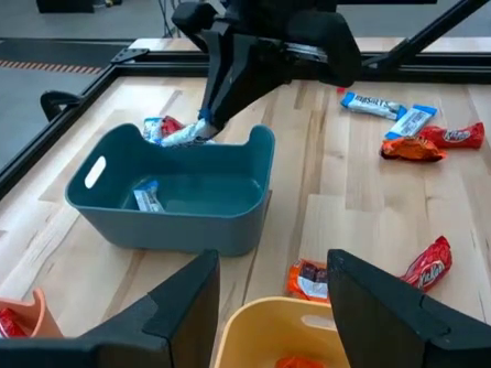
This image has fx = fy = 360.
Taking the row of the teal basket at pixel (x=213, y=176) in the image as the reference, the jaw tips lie below it.
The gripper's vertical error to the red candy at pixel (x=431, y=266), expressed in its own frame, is 10.9 centimeters down.
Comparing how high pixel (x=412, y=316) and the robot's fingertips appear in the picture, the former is lower.
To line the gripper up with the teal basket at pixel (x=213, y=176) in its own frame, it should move 4.8 centimeters left and 6.9 centimeters down.
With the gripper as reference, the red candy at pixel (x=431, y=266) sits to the right.
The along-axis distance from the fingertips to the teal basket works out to 33.8 centimeters.
